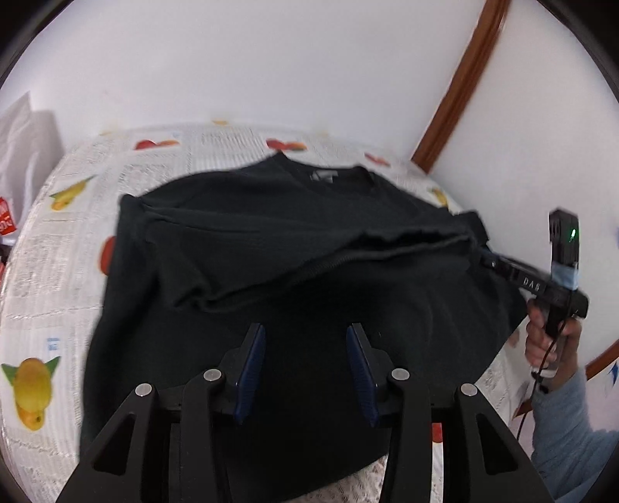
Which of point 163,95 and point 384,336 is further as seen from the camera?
point 163,95

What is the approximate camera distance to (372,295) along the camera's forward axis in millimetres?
219

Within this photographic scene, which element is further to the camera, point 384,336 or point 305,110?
point 305,110

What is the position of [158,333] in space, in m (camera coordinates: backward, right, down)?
(-0.143, -0.105, 0.048)

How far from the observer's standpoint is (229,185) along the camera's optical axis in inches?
10.19

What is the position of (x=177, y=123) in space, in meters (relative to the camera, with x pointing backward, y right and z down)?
(-0.350, -0.247, -0.280)

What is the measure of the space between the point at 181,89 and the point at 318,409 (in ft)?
1.661

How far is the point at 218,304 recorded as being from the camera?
168mm

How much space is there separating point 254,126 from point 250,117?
2.4 cm

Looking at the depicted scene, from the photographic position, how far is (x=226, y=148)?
1.140 ft

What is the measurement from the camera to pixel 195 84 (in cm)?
30.0

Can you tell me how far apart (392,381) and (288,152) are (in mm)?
415

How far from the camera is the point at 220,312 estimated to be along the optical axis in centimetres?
16.8

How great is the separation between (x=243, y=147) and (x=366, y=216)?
0.796 feet

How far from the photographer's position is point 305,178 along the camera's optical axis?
32.7 cm

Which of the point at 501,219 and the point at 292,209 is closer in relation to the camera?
the point at 292,209

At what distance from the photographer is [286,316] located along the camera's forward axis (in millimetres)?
184

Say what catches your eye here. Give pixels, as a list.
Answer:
- black sweatshirt (271, 252)
